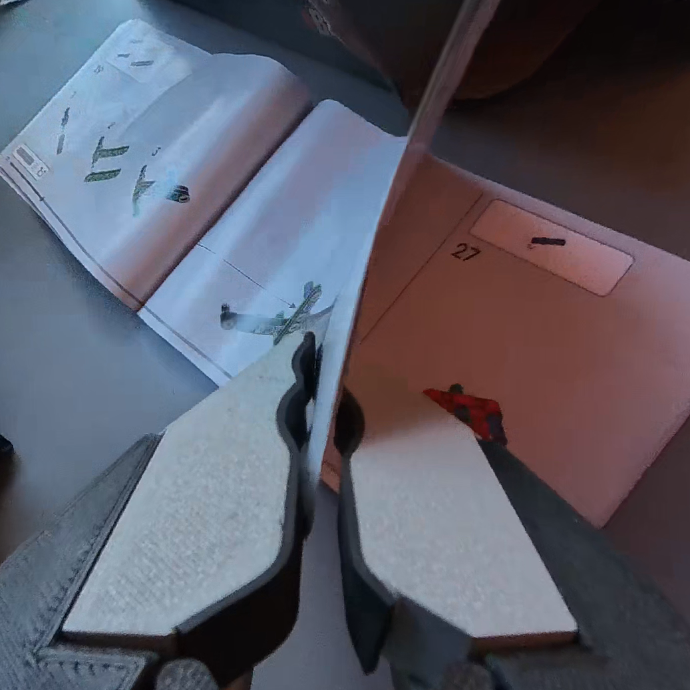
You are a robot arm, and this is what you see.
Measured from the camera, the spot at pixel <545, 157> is 0.21 m away.
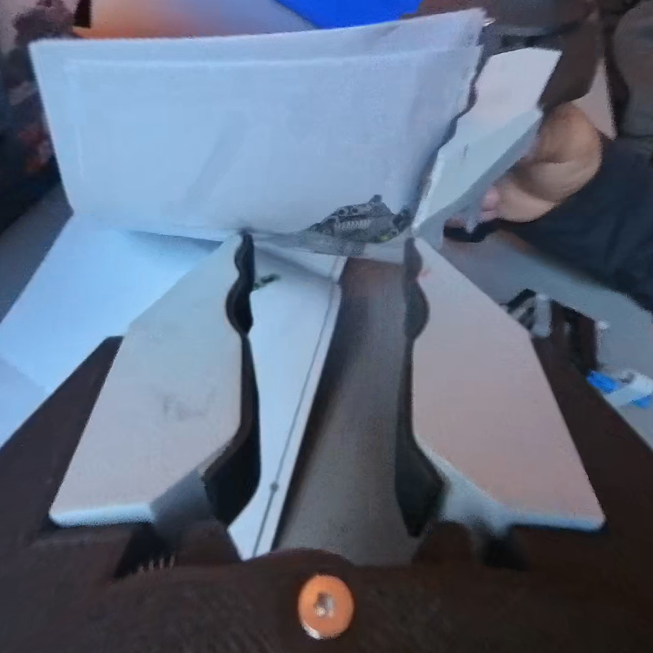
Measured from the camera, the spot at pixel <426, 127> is 0.14 m away.
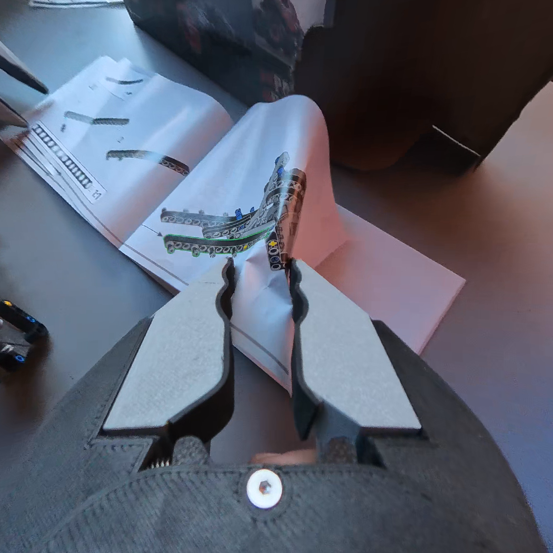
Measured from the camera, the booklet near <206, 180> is 0.20 m away.
